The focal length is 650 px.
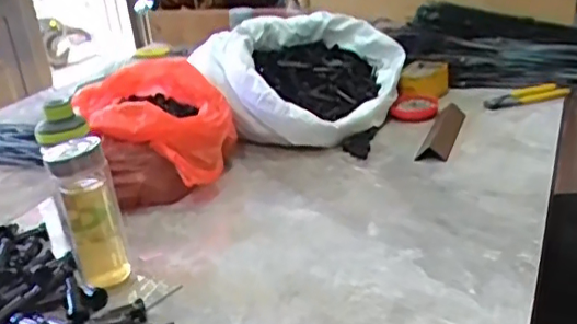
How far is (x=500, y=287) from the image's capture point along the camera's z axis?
68.1 centimetres

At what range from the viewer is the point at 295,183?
98.0 centimetres

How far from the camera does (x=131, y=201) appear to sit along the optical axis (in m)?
0.93

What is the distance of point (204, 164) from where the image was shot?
96.0cm

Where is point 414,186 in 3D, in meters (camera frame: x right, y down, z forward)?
(0.179, 0.035, 0.922)

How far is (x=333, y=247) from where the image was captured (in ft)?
2.65

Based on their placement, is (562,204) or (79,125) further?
(562,204)

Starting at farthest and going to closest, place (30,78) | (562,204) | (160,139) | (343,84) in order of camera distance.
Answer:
(30,78), (343,84), (562,204), (160,139)

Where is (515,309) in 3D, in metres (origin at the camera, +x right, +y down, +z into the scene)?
(0.229, 0.149, 0.652)

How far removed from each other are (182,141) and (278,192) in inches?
6.24

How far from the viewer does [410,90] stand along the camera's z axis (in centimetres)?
119.5

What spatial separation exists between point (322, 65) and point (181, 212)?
472 millimetres

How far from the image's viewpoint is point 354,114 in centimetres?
108.9

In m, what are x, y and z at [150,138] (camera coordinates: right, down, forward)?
(-0.198, -0.034, 0.930)

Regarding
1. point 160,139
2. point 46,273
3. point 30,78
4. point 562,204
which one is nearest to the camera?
point 46,273

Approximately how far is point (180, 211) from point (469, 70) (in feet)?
2.04

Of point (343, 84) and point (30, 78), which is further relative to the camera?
point (30, 78)

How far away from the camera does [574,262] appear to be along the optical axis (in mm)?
996

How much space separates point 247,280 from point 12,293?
27.0 cm

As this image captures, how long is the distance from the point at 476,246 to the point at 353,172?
28.6 centimetres

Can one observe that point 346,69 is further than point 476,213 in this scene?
Yes

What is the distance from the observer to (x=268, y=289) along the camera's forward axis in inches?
28.57

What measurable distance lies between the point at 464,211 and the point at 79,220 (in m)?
0.47
